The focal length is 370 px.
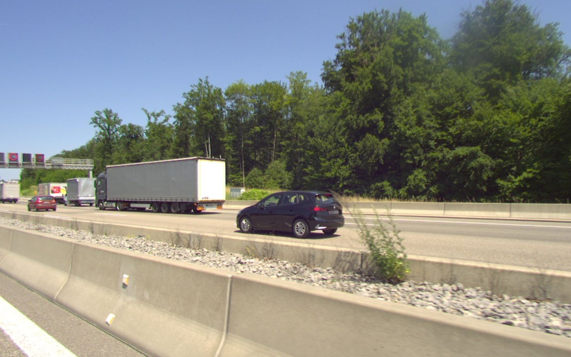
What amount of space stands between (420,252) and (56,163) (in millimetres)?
74785

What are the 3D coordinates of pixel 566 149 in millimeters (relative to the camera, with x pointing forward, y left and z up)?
(34554, -26204, 2604)

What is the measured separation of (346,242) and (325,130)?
3418cm

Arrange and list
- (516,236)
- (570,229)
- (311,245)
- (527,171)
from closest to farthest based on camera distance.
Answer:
(311,245)
(516,236)
(570,229)
(527,171)

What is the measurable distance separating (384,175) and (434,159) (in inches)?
239

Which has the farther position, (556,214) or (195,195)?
(195,195)

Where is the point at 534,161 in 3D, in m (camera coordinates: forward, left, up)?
(35.28, -23.71, 1.59)

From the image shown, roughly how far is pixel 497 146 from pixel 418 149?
25.0 ft

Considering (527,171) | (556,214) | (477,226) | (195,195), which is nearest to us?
(477,226)

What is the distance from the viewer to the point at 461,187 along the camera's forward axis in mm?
38721

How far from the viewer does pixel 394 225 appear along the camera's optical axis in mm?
3609

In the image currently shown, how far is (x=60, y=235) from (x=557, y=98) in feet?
143

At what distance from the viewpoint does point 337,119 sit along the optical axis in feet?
151

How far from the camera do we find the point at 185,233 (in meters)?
14.1

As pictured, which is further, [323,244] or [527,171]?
[527,171]

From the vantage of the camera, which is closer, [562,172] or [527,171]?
[562,172]

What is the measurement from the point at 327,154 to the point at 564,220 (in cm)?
3177

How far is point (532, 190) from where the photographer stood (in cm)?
3694

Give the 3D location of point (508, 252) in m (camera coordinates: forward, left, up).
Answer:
(8.90, -5.39, -1.74)

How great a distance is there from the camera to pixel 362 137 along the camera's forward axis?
45269 mm

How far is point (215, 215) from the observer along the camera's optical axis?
1072 inches

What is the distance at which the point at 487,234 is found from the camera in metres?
13.0

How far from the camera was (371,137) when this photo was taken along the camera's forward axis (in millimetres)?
40266
